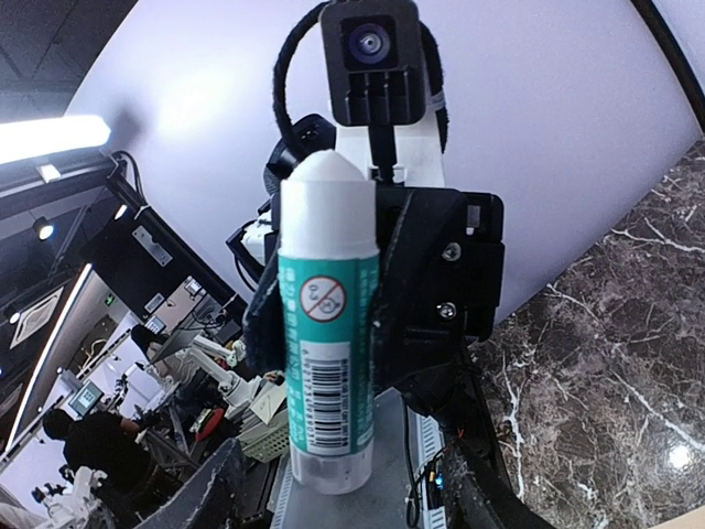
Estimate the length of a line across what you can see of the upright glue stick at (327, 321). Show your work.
Real size ≈ 1.8 cm
Opposite edges: (284, 321), (368, 321)
Size in the image = 368 - 284 = 84 px
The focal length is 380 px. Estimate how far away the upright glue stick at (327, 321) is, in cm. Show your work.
Depth = focal length × real size / size in the image = 380 × 1.8 / 84 = 8.1 cm
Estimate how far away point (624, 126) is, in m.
0.540
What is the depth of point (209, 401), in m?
3.147
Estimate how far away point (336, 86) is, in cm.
13.1
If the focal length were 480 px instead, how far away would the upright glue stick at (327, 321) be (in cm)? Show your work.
Depth = focal length × real size / size in the image = 480 × 1.8 / 84 = 10.3 cm
